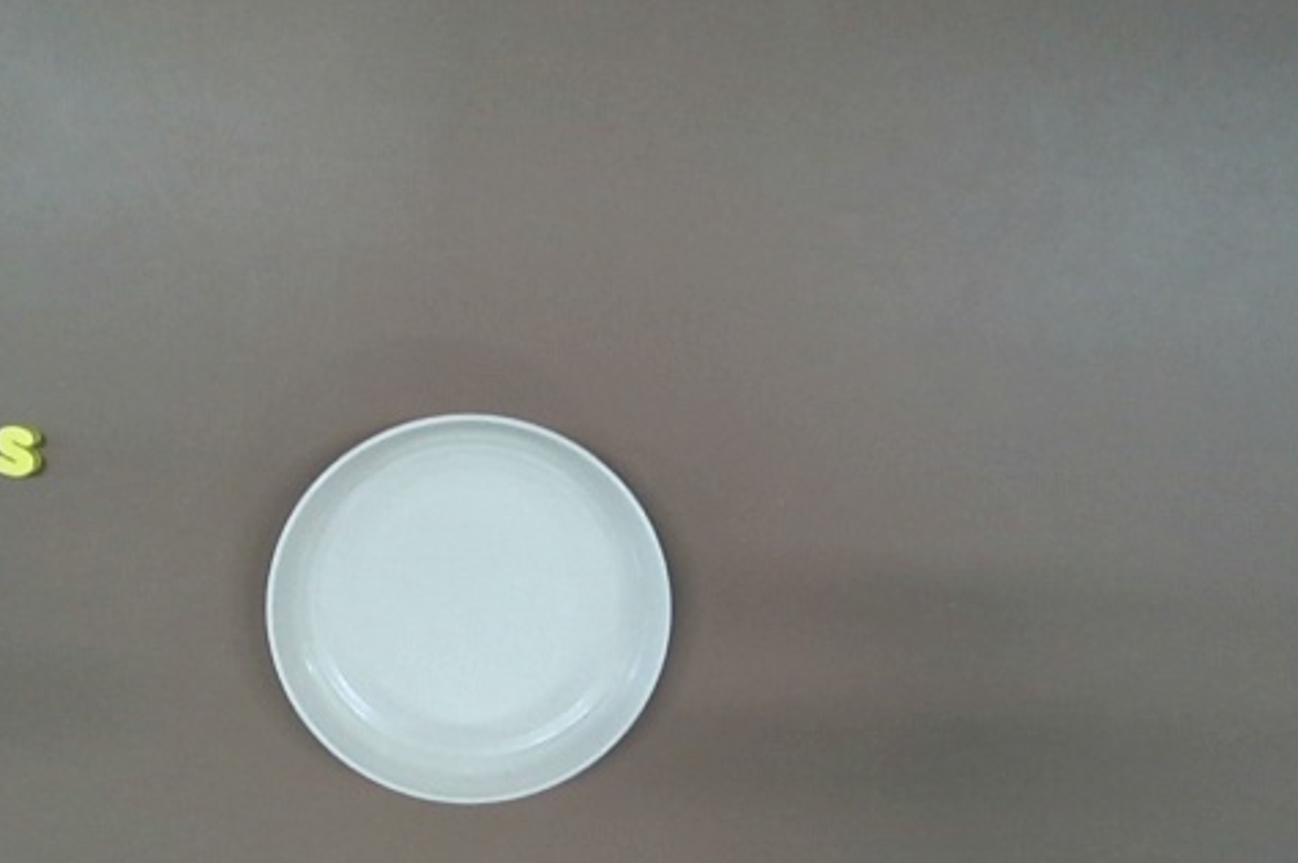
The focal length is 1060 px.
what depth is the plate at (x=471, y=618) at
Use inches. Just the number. 21.4
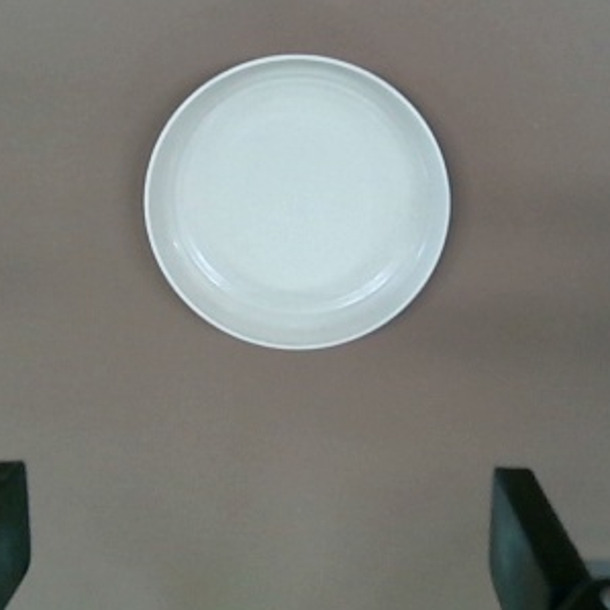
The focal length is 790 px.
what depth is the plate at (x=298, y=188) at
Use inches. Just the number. 20.9
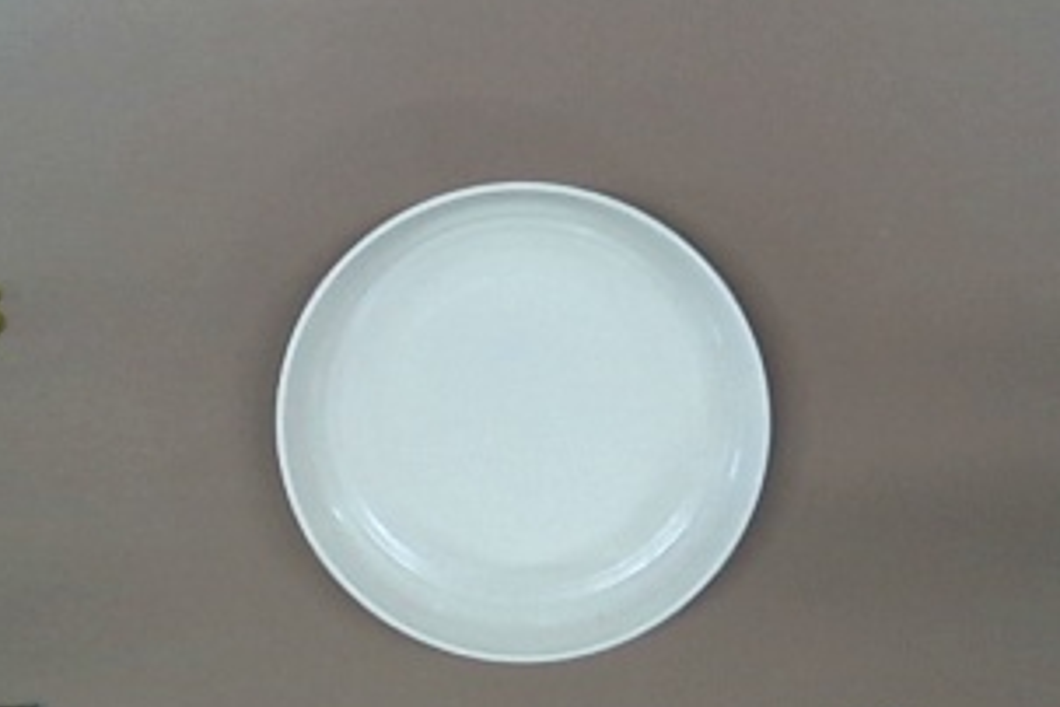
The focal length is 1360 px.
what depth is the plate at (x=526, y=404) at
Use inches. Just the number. 22.2
